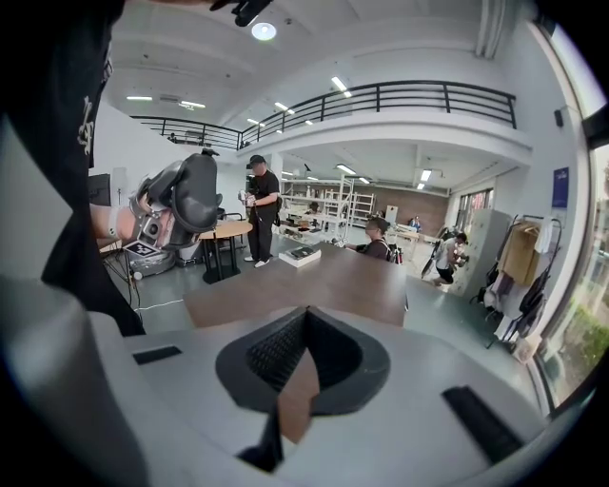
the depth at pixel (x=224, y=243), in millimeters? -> ~2887 millimeters
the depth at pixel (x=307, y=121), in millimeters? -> ~3162 millimeters
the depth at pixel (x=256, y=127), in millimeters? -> ~4581 millimeters
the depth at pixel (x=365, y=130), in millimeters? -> ~2107 millimeters
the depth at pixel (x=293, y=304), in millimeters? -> ~578 millimeters
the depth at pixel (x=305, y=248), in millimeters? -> ~1077 millimeters
